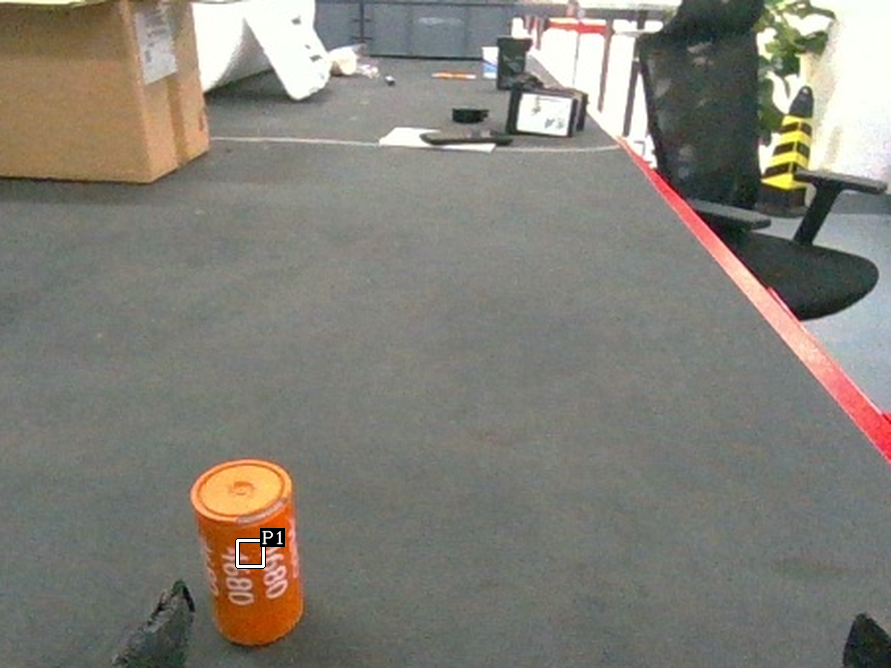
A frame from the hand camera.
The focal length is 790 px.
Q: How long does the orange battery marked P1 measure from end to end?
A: Approximately 3.6in.
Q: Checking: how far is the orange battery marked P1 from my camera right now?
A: Approximately 13.9in.
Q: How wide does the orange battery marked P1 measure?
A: Approximately 1.7in.
